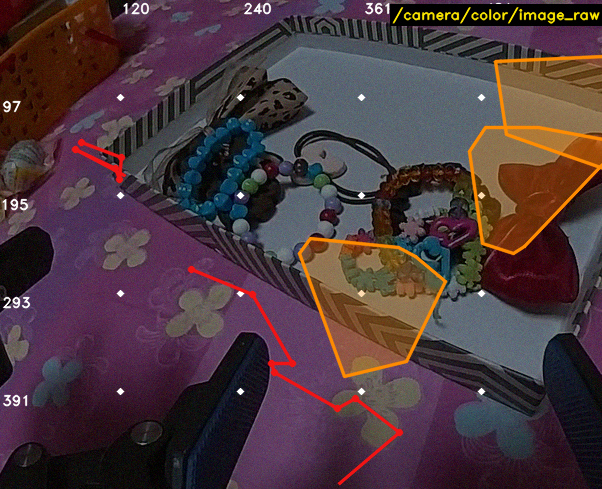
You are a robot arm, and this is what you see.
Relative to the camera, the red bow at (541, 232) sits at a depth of 190mm.
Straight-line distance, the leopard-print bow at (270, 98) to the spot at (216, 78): 86mm.
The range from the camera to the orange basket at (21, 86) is 443mm.
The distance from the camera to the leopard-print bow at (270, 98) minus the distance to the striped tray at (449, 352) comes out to 162mm.
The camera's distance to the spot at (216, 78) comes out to 371mm.
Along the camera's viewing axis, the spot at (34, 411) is 228mm out.
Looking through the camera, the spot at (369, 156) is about 285mm away.
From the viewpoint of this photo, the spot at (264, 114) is 315mm away.
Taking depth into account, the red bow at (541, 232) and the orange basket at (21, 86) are 551mm apart.
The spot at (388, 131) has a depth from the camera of 297mm.
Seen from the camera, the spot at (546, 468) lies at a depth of 141mm.
